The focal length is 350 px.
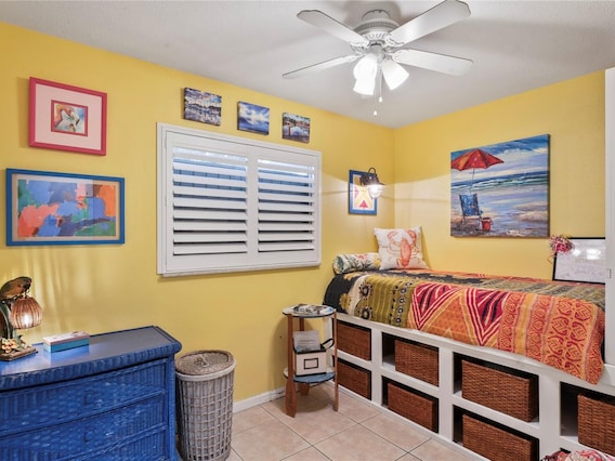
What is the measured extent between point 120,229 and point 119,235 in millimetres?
35

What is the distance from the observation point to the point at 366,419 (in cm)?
257

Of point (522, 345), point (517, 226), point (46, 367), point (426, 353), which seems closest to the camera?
point (46, 367)

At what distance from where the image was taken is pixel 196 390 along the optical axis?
6.82ft

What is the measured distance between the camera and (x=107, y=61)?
7.13ft

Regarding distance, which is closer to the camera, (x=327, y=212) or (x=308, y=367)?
(x=308, y=367)

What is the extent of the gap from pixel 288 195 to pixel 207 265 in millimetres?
898

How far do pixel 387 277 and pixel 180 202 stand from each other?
1684mm

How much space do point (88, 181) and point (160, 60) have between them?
0.92 m

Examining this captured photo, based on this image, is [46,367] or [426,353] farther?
[426,353]

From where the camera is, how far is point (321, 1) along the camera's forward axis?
1.71 meters

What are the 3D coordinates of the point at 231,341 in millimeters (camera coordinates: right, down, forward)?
(-582, 846, 2662)

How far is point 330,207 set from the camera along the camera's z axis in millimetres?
3282

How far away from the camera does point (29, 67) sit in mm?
1939

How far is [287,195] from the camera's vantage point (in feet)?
9.68

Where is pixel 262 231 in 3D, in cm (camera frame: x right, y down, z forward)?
(-36, 0, 282)

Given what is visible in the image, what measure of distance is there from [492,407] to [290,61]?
97.9 inches

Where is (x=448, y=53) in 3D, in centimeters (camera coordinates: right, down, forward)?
(89, -112, 220)

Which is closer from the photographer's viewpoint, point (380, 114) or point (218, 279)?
point (218, 279)

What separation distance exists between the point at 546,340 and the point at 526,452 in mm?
643

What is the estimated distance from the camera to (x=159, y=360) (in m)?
1.92

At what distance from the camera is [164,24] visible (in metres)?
1.91

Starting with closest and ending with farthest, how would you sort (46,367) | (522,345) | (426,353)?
(46,367) → (522,345) → (426,353)
